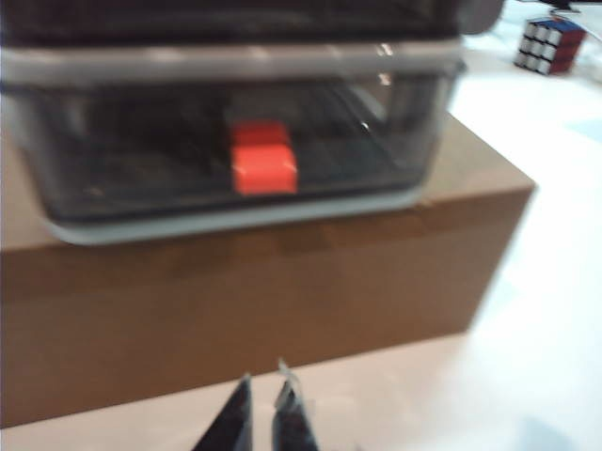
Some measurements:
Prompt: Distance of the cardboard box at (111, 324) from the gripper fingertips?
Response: 9.2 centimetres

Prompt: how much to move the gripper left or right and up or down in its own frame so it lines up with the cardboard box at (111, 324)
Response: left: 6.5 centimetres; down: 3.1 centimetres

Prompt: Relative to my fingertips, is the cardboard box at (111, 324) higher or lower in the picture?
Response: higher

